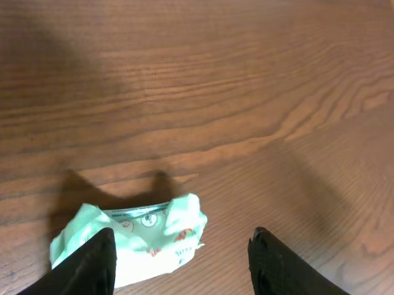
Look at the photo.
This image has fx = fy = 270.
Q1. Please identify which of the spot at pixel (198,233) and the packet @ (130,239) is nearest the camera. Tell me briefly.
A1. Pretty sure it's the packet @ (130,239).

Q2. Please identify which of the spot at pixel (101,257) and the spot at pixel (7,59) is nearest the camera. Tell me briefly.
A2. Pretty sure it's the spot at pixel (101,257).

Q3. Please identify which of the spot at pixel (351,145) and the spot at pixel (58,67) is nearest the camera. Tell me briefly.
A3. Pretty sure it's the spot at pixel (58,67).

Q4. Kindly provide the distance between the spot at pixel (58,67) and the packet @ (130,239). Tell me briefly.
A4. The distance is about 14.2 cm.

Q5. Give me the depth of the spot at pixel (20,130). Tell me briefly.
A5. Looks like 18.1 cm.

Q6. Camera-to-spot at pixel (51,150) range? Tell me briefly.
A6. 19.0 cm from the camera.

